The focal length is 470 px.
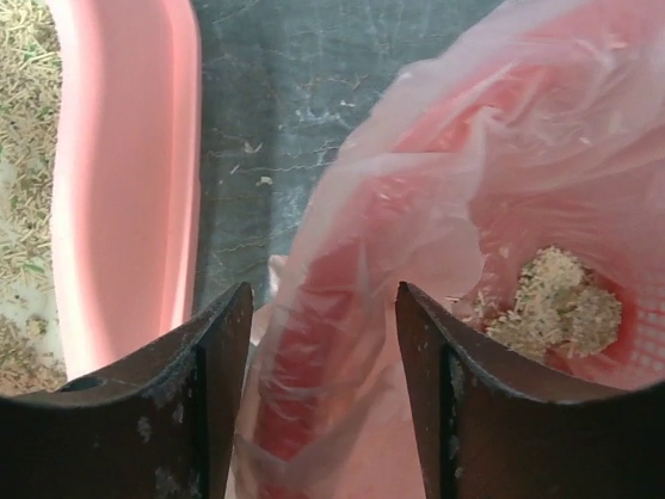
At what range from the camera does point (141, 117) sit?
0.204m

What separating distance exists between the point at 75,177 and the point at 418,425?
0.155 meters

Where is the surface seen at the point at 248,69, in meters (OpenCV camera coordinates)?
(-0.057, -0.123, 0.314)

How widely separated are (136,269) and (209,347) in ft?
0.438

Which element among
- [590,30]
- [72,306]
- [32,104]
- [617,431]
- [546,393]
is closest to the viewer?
[617,431]

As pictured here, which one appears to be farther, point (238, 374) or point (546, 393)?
point (238, 374)

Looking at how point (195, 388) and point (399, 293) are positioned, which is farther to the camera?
point (399, 293)

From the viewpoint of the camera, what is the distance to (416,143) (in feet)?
0.363

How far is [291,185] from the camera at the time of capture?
1.055ft

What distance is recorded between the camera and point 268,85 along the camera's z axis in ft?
1.035

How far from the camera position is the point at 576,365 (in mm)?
310

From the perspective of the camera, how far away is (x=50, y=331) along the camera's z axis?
32.9 centimetres

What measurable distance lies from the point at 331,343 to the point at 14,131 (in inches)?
12.29

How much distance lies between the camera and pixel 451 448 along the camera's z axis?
0.270 ft

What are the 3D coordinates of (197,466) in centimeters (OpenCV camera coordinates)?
(-2.4, 3.9, 8.5)

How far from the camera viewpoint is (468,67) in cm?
10.7

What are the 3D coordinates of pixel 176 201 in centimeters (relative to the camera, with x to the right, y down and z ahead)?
(-7.9, -2.5, 23.5)

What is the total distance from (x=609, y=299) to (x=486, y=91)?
258 mm

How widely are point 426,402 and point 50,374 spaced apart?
0.325 metres

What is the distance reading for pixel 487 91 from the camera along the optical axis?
0.106 metres

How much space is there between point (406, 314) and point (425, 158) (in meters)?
0.042

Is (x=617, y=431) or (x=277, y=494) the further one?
(x=277, y=494)

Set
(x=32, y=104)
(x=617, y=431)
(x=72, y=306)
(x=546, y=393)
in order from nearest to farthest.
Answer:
(x=617, y=431) → (x=546, y=393) → (x=72, y=306) → (x=32, y=104)
